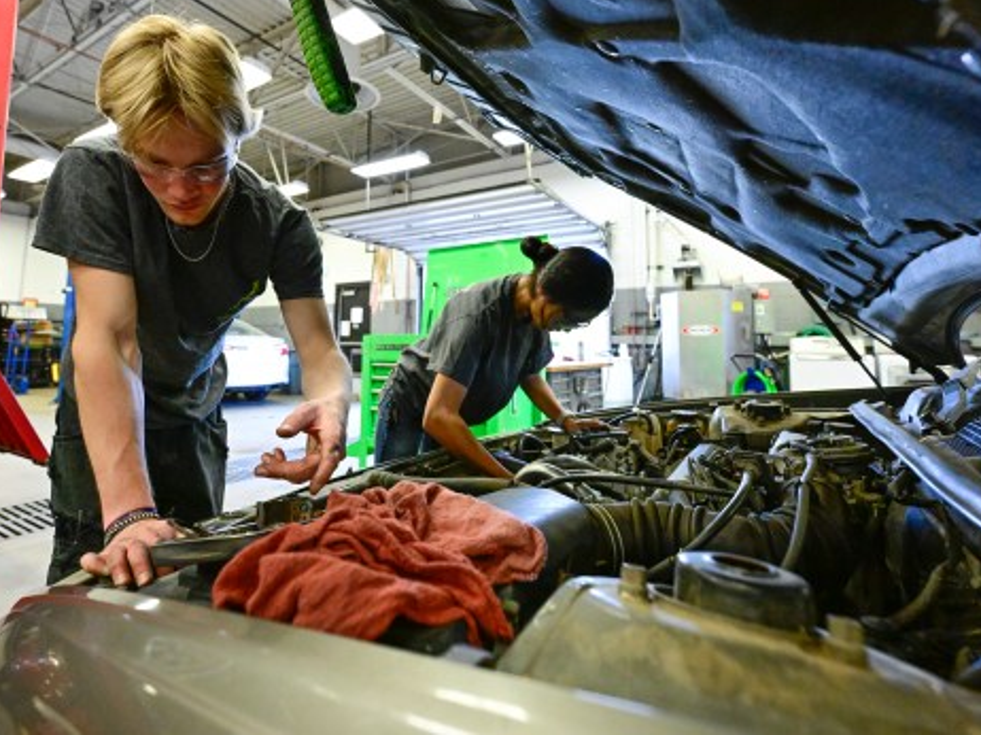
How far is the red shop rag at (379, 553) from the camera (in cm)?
52.3
